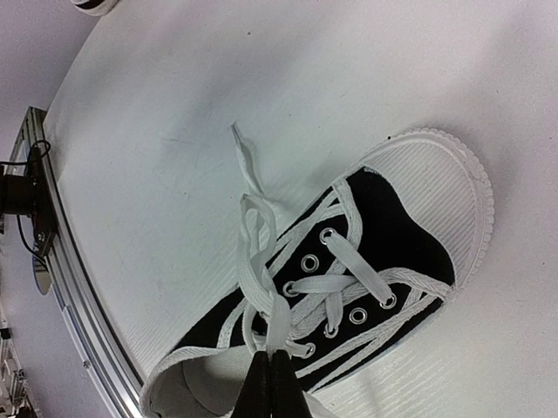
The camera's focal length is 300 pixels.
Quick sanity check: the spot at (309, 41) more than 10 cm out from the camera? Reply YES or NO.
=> YES
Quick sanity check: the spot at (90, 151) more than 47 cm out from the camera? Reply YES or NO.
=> NO
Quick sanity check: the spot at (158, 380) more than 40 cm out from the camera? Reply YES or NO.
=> NO
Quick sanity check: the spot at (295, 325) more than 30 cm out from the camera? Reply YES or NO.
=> NO
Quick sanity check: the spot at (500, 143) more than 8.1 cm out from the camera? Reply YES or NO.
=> YES
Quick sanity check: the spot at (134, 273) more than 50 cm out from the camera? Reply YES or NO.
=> NO
